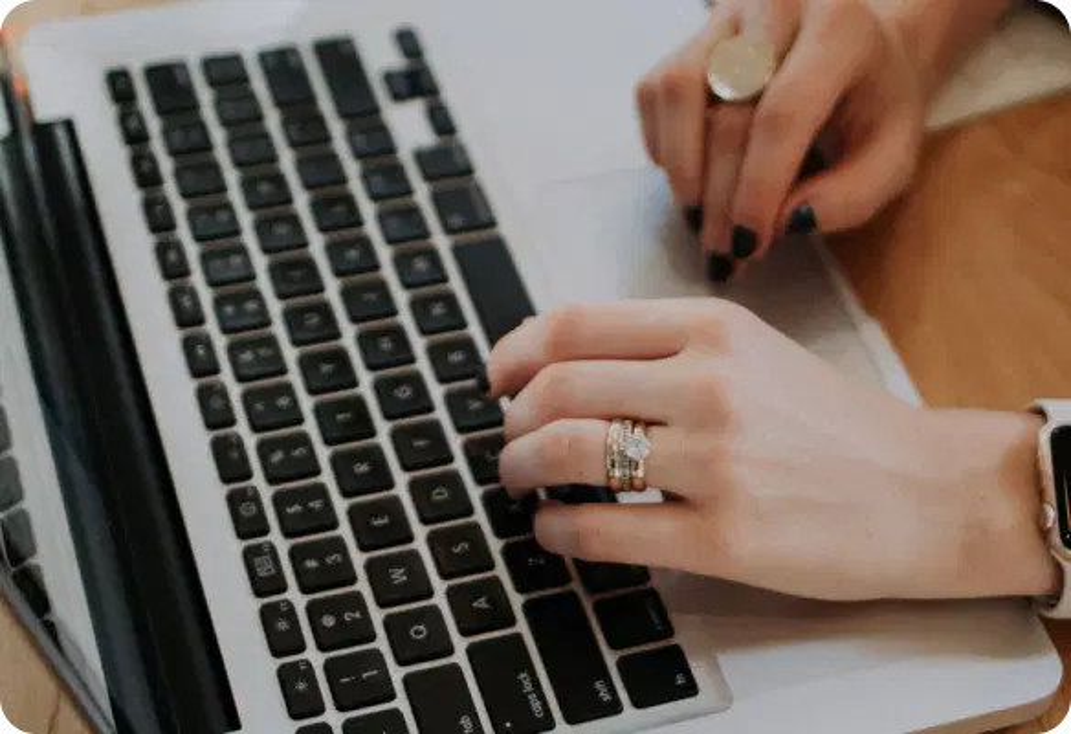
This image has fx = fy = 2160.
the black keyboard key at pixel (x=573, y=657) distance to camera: 0.662 metres
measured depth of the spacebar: 0.754 metres
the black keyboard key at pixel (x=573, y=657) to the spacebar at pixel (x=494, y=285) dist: 0.152 metres
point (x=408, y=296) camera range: 0.748 metres
